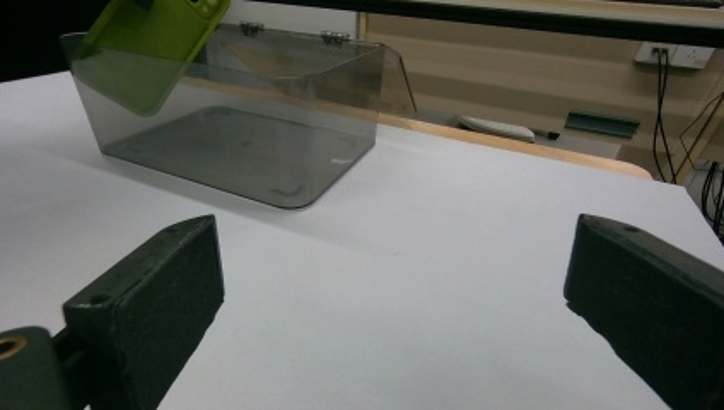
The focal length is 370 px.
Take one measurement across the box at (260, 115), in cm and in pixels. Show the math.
Real size ~ 25.4 cm
Edge pixels: (82, 99), (376, 127)
Size in the image = sqrt((376 - 82)**2 + (127 - 99)**2) = 295 px
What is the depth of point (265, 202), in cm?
28.2
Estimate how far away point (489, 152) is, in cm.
39.4
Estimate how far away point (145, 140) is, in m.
0.302
